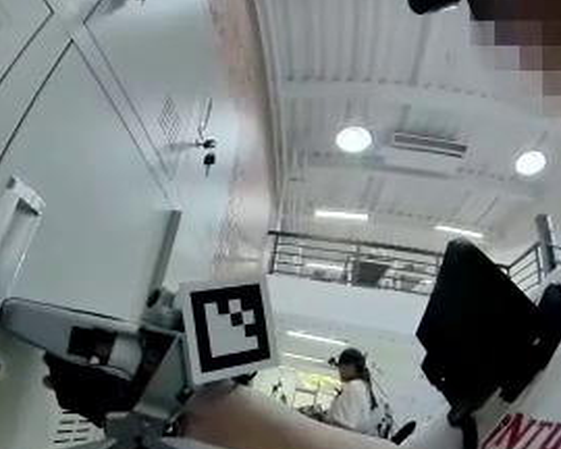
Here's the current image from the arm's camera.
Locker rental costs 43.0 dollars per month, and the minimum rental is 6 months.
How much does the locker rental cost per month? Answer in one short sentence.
The locker rental costs 43.0 dollars per month.
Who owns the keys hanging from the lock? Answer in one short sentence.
I can't tell from the photo who owns the keys.
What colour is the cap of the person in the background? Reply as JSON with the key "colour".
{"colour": "black"}
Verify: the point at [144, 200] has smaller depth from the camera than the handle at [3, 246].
Nope
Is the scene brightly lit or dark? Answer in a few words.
Brightly lit
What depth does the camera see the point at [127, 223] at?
Approx. 0.342 metres
